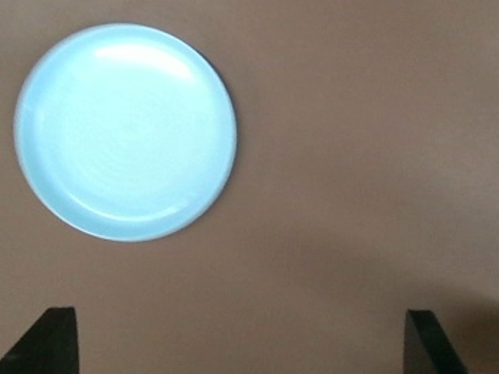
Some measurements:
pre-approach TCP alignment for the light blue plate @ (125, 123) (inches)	4.8 left, 1.6 up
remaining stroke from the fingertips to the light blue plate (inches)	12.9
